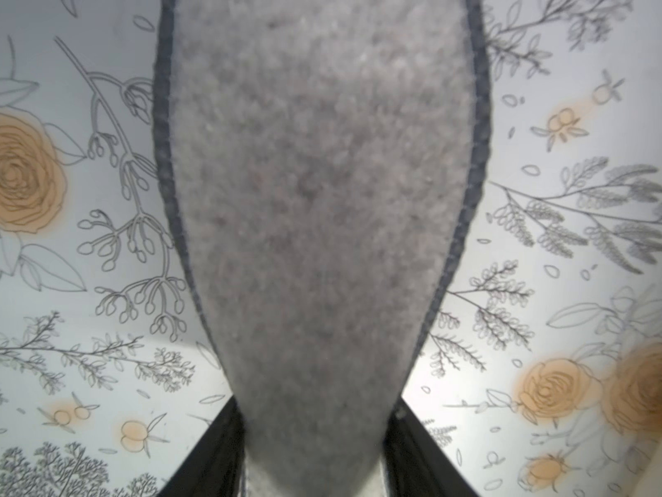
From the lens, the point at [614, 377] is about 12 cm away.
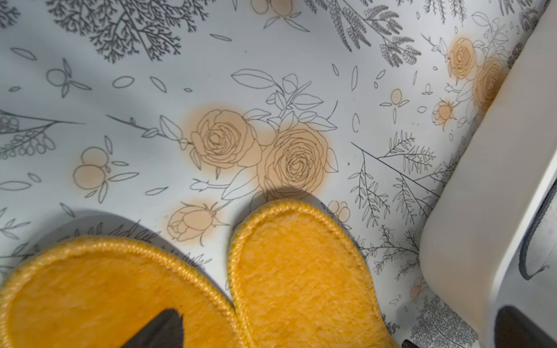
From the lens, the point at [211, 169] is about 16 cm away.
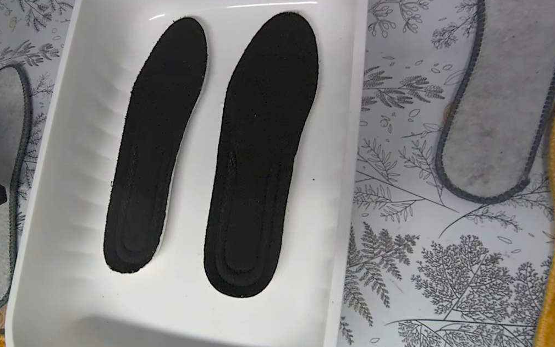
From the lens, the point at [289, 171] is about 30 cm away.
